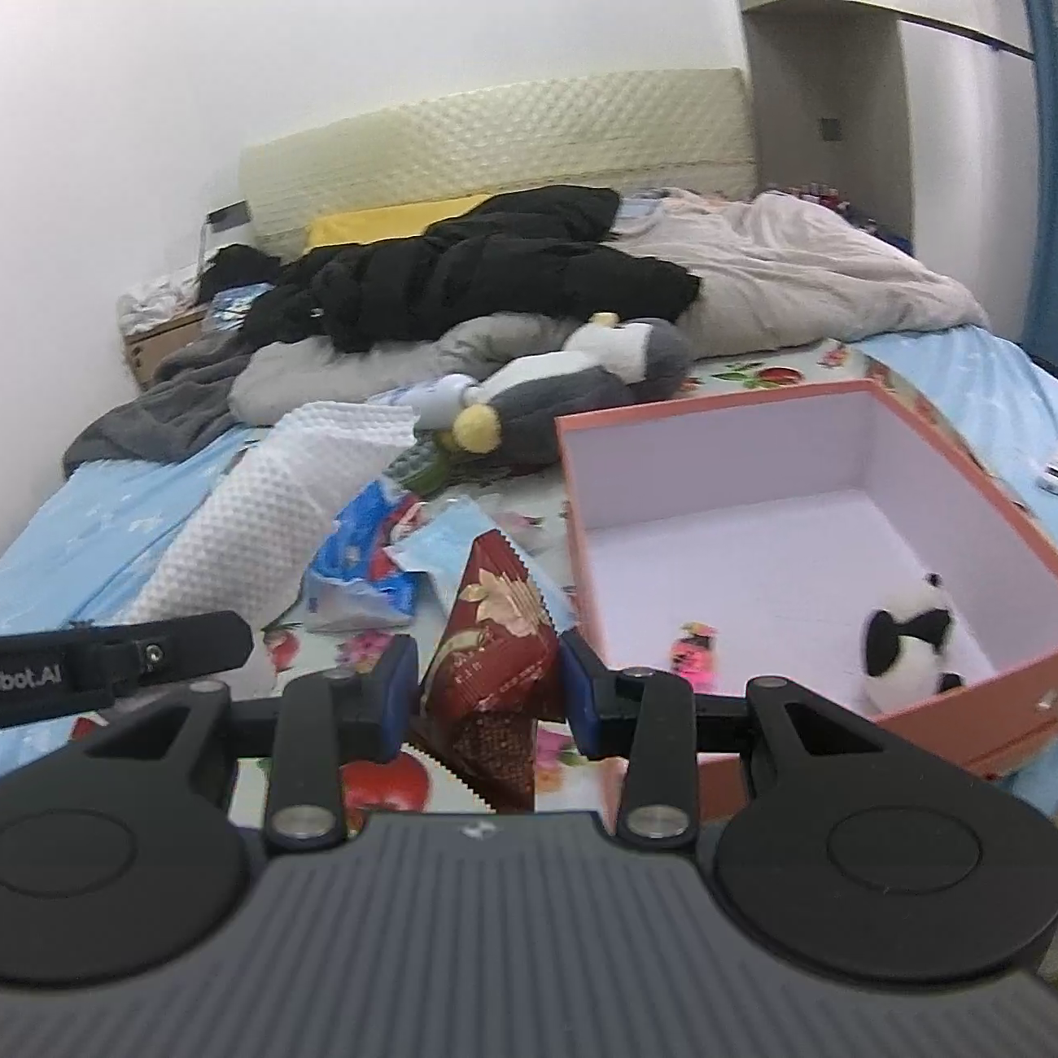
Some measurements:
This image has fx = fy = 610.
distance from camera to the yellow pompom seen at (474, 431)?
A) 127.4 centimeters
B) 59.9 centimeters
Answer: B
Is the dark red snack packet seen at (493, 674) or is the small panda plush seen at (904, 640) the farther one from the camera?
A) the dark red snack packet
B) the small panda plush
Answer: B
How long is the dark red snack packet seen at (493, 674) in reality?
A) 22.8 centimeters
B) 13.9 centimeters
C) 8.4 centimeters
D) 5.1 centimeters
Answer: D
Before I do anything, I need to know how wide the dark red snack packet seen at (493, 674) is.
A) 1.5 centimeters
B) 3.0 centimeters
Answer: B
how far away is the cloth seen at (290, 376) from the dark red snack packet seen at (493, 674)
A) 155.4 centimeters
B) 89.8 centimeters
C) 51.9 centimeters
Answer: B
